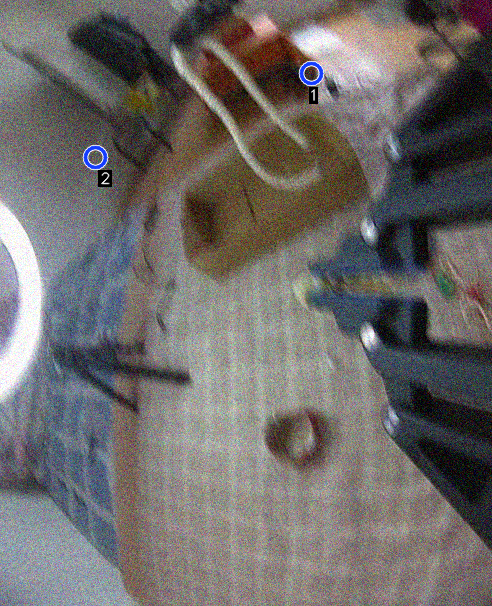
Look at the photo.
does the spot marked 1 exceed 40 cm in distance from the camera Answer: yep
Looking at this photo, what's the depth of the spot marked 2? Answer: 167.3 cm
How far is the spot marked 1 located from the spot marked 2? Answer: 168.2 cm
